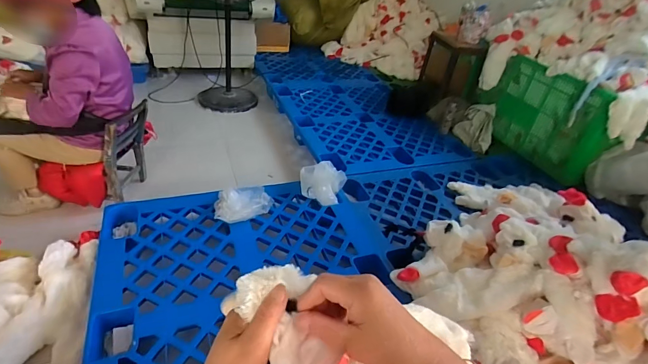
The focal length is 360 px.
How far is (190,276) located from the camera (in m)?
1.225

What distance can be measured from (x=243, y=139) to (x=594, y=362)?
1952 mm

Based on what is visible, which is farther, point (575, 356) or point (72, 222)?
point (72, 222)

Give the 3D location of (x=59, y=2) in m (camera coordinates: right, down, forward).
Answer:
(-0.893, -0.607, 1.197)

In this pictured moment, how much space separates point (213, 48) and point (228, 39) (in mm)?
142

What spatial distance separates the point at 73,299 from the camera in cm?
117.7

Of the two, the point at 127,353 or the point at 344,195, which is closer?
the point at 127,353

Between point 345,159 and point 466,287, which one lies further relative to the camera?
point 345,159

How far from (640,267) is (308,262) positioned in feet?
3.267

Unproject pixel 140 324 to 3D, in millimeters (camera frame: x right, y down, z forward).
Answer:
(-549, 426, 1061)

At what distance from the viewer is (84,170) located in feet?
4.879

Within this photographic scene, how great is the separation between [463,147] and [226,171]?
1.615 meters

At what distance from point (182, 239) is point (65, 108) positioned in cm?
60.9

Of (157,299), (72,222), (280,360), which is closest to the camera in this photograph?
(280,360)

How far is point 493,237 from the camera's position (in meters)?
1.323

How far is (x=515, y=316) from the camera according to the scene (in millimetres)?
1070

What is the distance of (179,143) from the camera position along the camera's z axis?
216.8 cm

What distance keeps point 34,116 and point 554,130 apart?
9.513ft

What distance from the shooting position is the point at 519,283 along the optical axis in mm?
1123

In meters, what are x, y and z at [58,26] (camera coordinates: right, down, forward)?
(-0.920, -0.540, 1.231)

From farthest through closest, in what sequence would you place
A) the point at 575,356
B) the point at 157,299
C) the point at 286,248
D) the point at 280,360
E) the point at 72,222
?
the point at 72,222 > the point at 286,248 > the point at 157,299 > the point at 575,356 > the point at 280,360

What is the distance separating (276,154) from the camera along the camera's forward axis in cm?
215.5

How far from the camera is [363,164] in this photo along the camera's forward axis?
6.544ft
